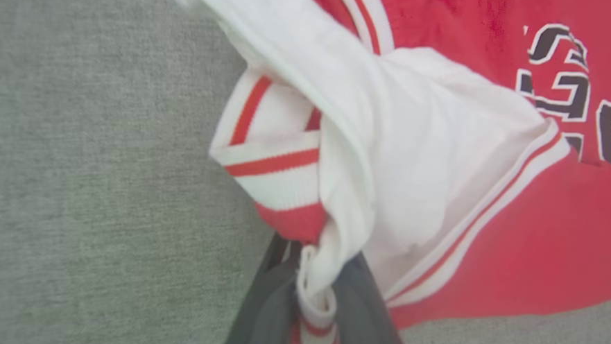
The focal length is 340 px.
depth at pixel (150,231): 5 in
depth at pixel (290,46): 3 in
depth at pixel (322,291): 3 in
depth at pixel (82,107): 5 in
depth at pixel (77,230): 5 in
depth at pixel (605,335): 7 in
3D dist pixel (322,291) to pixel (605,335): 8 in
